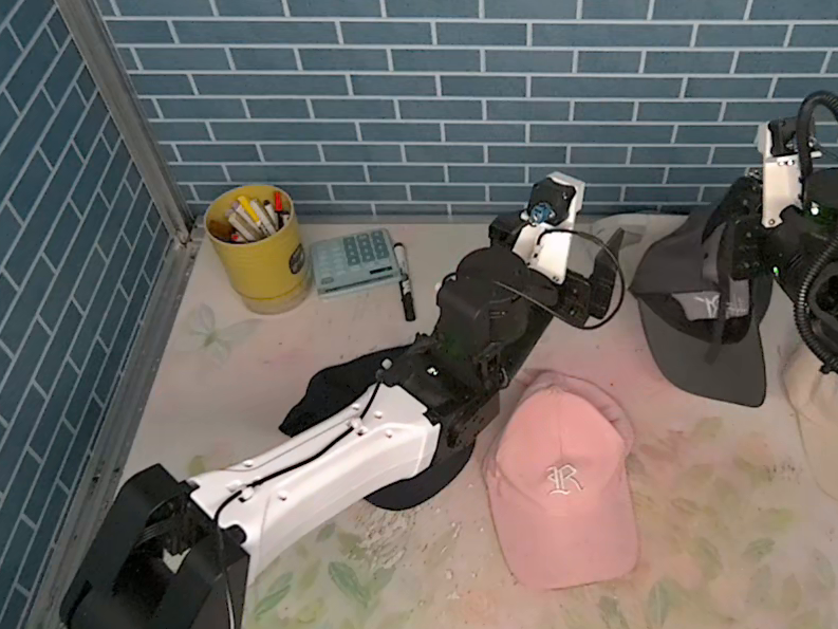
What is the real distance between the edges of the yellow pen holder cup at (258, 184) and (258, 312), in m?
0.178
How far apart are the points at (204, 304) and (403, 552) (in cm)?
48.7
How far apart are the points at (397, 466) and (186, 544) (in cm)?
14.7
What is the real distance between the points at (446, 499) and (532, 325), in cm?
36.0
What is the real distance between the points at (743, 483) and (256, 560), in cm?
65.2
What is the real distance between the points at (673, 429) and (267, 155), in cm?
71.7
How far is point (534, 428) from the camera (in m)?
0.925
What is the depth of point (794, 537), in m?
0.911
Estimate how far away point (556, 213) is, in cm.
64.3
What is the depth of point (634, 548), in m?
0.892
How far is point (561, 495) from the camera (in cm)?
88.1
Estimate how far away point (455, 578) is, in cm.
87.6
